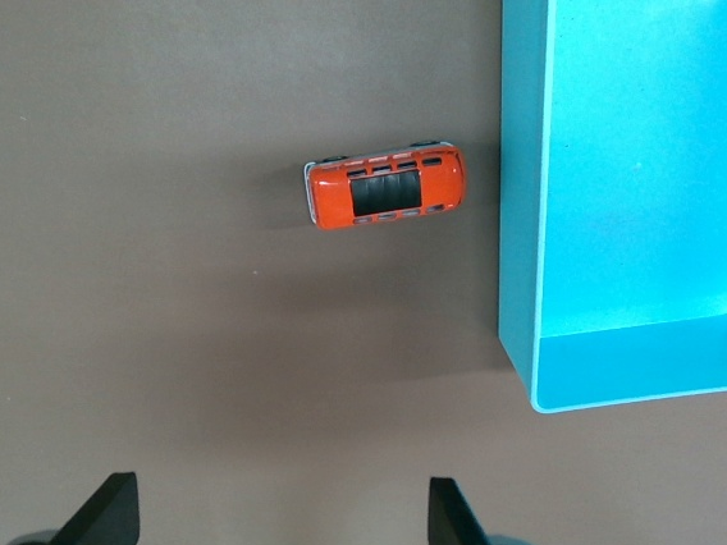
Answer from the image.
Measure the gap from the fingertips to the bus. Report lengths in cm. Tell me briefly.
The straight-line distance between the gripper tips and the bus is 24.8 centimeters.

